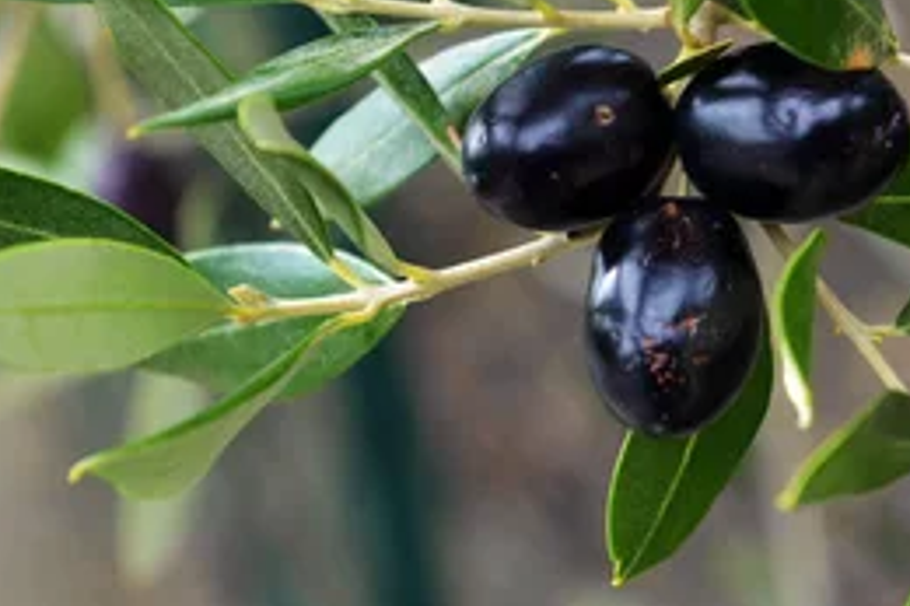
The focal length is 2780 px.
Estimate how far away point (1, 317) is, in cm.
20.3
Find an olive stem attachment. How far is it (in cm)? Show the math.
Location: (404, 288)
Endpoints: (236, 320), (593, 239)
Apparent span = sqrt((593 - 236)**2 + (320 - 239)**2) = 366 px
Actual span ~ 3.0 cm
Distance from the camera = focal length * actual span / apparent span = 2780 * 3.0 / 366 = 22.8 cm
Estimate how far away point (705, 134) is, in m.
0.215
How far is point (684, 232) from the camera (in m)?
0.218
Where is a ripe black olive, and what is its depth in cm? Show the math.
Location: (673, 317)
Endpoints: (663, 436), (680, 201)
Apparent span = sqrt((680 - 663)**2 + (436 - 201)**2) = 236 px
Actual span ~ 1.8 cm
Distance from the camera = focal length * actual span / apparent span = 2780 * 1.8 / 236 = 21.2 cm
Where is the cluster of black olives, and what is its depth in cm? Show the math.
Location: (680, 239)
Endpoints: (596, 250), (887, 78)
Apparent span = sqrt((887 - 596)**2 + (250 - 78)**2) = 338 px
Actual span ~ 2.6 cm
Distance from the camera = focal length * actual span / apparent span = 2780 * 2.6 / 338 = 21.4 cm
